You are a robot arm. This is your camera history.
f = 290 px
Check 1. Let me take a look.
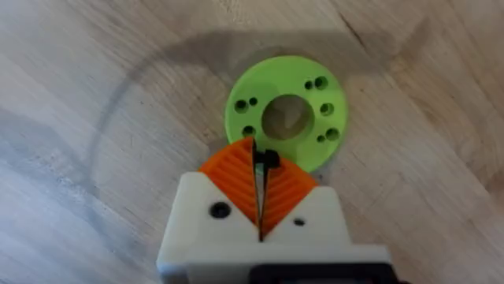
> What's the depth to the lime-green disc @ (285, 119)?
~8.6 inches
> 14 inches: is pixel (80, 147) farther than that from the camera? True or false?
false
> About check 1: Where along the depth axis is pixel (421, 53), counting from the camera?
~8.6 inches
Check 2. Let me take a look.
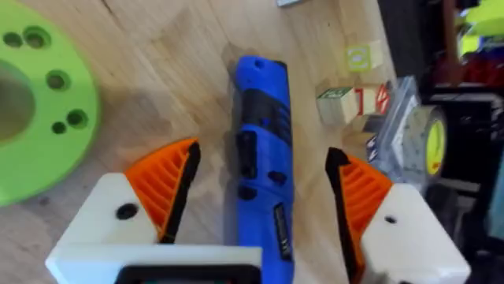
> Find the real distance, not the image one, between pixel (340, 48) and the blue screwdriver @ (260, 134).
~7.2 inches
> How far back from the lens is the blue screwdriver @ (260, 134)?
~8.2 inches
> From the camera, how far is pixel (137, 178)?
~5.8 inches
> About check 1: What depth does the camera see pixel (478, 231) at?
~10.5 inches
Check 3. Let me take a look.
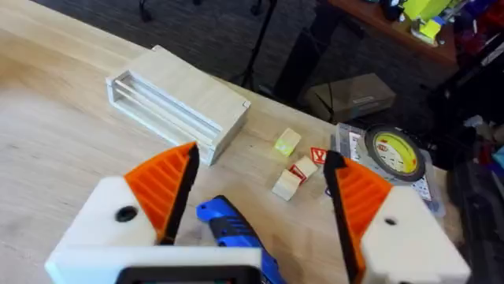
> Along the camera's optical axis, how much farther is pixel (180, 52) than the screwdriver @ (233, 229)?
~58.1 inches
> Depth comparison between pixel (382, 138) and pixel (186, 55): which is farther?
pixel (186, 55)
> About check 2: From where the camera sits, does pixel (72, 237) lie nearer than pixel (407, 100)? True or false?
true
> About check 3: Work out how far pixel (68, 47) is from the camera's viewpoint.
~19.1 inches
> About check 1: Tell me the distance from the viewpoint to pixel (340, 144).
~9.1 inches
